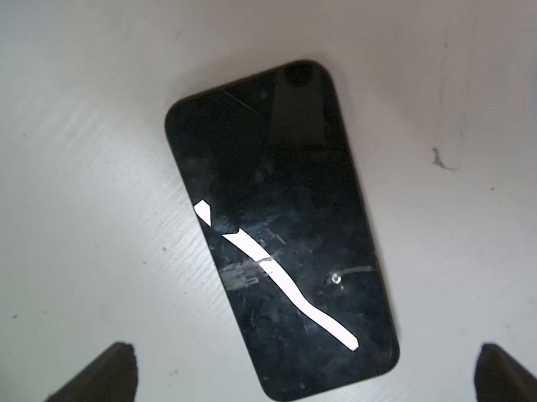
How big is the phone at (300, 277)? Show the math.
Real span ≈ 14.6 cm
Edge pixels: (241, 80), (333, 388)
Span in the image = √((333 − 241)² + (388 − 80)²) = 321 px
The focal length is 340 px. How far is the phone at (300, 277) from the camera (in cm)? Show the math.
Depth = focal length × real span / span in the image = 340 × 14.6 / 321 = 15.5 cm
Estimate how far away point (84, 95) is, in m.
0.143
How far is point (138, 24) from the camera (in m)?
0.137
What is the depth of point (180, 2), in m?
0.136
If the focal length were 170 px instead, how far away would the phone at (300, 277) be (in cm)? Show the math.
Depth = focal length × real span / span in the image = 170 × 14.6 / 321 = 7.7 cm
